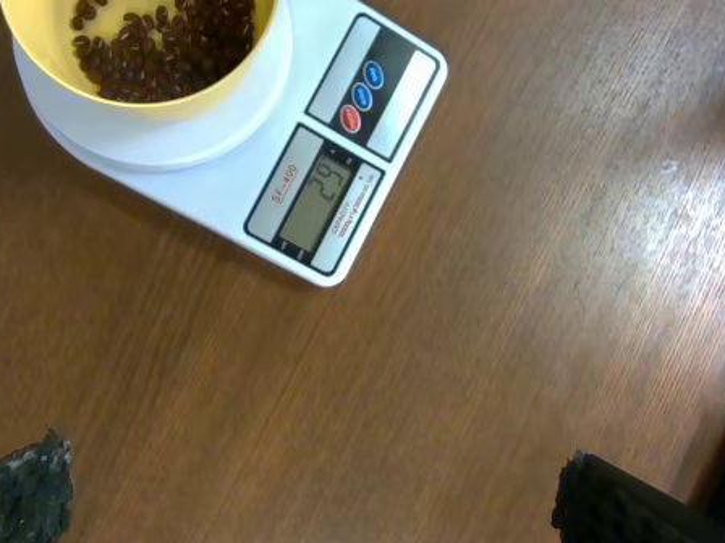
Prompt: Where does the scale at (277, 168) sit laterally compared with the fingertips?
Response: Close to 0.025m left.

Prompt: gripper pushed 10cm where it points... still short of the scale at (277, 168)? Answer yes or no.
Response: Yes.

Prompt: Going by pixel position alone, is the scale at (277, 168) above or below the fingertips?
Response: In the image, the scale at (277, 168) is above the fingertips.

